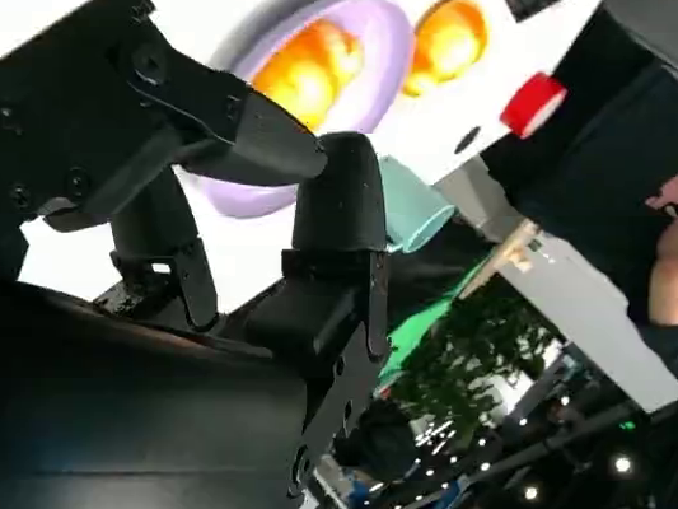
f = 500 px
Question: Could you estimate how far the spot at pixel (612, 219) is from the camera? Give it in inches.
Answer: 38.5 in

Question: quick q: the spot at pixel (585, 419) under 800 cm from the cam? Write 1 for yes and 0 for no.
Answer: 1

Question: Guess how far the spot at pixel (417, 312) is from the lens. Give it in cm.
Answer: 110.2 cm

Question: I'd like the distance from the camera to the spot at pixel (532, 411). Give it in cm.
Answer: 516.9 cm

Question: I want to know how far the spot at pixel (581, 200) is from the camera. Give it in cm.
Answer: 100.1 cm

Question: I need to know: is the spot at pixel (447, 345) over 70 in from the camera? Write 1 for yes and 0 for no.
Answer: 1

